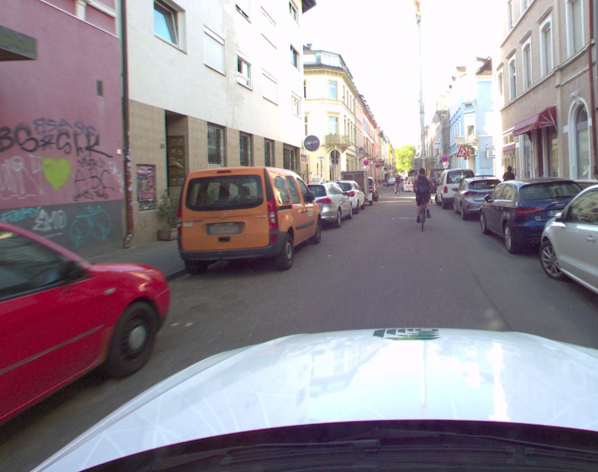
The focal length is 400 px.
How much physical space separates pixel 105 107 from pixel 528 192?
28.4 ft

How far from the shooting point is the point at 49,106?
798cm

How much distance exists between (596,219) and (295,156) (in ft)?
68.7

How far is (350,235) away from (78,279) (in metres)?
8.13

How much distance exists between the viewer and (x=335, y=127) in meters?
44.4

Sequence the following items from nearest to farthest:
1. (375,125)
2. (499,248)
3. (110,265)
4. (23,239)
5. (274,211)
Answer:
(23,239) < (110,265) < (274,211) < (499,248) < (375,125)

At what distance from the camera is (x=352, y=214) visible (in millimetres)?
15571

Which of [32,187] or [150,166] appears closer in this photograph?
[32,187]

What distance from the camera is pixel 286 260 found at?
7.20 metres

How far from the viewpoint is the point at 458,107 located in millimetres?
38437

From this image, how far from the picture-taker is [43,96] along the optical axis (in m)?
7.87

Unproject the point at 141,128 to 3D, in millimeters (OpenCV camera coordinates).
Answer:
(-3557, -2564, 10417)

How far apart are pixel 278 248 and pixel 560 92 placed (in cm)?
1184

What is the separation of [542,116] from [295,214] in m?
10.7

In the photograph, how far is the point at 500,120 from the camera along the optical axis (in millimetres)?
20735

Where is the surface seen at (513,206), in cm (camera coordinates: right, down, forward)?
(403, -48, 690)

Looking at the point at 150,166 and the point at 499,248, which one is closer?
the point at 499,248

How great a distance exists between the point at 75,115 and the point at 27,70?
3.59ft

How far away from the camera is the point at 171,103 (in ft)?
38.0

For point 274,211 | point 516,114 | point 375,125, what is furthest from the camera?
point 375,125

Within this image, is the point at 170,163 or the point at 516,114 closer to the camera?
the point at 170,163

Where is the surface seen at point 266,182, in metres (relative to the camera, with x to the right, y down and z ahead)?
(-0.47, -0.88, 6.88)

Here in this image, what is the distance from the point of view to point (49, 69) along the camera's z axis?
7.99 meters
